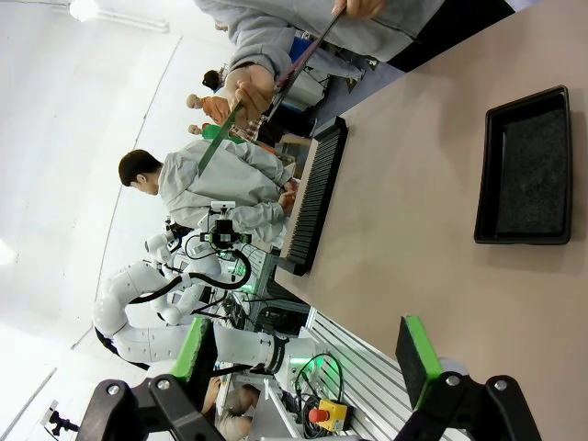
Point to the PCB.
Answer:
(216, 139)

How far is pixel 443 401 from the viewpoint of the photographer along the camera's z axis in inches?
3.36

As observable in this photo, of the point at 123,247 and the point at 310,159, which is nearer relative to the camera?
the point at 310,159

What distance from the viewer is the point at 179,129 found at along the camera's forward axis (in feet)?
15.82

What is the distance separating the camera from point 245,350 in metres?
0.97

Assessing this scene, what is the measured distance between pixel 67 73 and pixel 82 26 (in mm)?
908

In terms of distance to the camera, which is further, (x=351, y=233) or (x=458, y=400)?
(x=351, y=233)

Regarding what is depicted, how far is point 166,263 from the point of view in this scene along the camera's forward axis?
1.85 meters

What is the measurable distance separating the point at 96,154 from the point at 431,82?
5103 mm

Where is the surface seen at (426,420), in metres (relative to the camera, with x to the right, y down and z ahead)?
(0.039, 0.056, 0.080)

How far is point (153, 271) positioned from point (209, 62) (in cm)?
491.9

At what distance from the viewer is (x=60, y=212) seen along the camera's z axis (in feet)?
13.81

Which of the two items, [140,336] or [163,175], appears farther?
[163,175]

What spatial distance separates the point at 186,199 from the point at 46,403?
111.89 inches

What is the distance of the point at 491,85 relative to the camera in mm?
425

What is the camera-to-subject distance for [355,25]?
26.08 inches

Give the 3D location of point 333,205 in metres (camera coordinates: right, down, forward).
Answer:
(0.104, -0.063, 0.911)

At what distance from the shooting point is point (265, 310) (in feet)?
7.08
